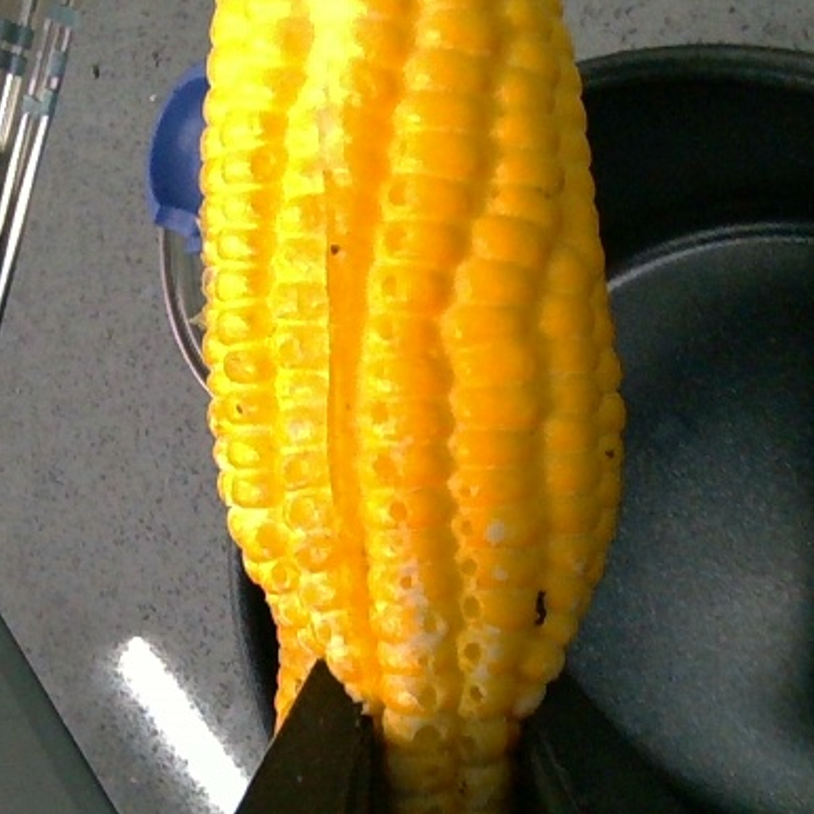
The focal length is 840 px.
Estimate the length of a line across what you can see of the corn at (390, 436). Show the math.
Physical span ~ 4.2 cm
Edge pixels: (215, 440), (618, 433)
Span in pixels = sqrt((618 - 215)**2 + (440 - 433)**2) = 403 px
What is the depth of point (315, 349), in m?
0.082
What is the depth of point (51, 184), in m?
0.430
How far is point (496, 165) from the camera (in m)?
0.077
